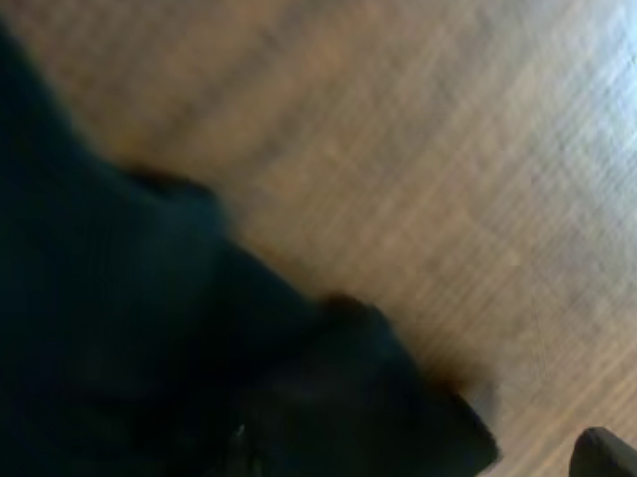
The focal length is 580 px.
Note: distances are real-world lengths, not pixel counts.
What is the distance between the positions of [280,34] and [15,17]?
1.39 inches

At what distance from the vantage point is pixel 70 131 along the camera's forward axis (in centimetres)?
9.0

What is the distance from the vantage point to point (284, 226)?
95mm

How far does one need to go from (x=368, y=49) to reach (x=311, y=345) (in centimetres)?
4.8

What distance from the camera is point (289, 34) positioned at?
0.085 metres

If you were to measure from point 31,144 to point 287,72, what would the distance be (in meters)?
0.038

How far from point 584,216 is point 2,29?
9.0 cm

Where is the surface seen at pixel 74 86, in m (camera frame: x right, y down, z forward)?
(-0.034, -0.021, 0.089)

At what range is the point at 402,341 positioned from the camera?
0.101 meters

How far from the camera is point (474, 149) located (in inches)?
3.53

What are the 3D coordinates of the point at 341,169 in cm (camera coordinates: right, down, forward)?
(0.4, -1.1, 9.1)

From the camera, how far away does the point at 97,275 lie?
9.7 centimetres

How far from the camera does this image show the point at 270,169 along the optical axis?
0.092 metres

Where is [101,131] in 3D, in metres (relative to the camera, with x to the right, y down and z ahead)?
(-0.031, -0.016, 0.091)

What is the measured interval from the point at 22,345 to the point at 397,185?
66 mm

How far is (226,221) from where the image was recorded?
0.095 metres

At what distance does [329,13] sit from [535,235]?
0.048m

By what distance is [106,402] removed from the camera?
0.343ft
